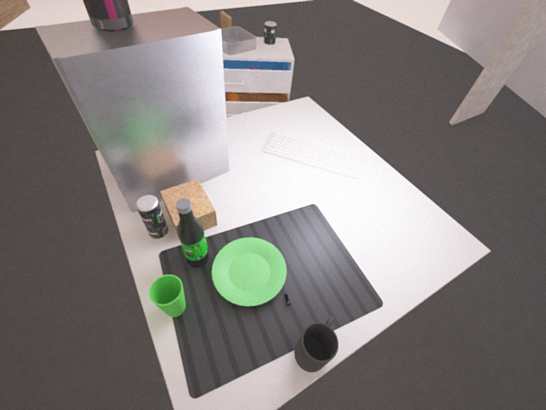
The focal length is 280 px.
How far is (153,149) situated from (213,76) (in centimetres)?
24.6

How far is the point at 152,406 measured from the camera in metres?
1.163

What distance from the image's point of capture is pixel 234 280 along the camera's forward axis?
72.0 cm

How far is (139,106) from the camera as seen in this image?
25.14 inches

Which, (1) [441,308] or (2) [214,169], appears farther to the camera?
(1) [441,308]

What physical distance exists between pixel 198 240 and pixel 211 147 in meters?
0.329

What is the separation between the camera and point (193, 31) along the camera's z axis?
62.1cm

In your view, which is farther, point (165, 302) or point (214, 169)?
point (214, 169)

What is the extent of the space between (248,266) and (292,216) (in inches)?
8.57

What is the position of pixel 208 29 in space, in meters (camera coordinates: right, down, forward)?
(-0.147, -0.401, 0.635)

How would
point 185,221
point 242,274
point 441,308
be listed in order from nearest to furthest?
point 185,221 < point 242,274 < point 441,308

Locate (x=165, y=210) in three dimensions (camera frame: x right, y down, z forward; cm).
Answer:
(-32.8, 1.8, 85.1)

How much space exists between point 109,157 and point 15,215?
5.144 feet

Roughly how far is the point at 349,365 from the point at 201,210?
1075mm

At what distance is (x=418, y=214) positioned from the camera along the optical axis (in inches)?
36.17

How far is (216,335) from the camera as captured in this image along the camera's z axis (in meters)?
0.638

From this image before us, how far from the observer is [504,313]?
1.536 m

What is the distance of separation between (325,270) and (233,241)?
26.6cm

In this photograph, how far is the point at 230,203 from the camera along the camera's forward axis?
34.98 inches

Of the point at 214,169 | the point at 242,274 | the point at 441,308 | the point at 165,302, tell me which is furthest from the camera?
the point at 441,308

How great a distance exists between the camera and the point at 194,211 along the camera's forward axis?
2.520ft

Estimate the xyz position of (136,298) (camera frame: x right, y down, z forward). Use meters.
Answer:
(-0.703, 0.481, 1.439)
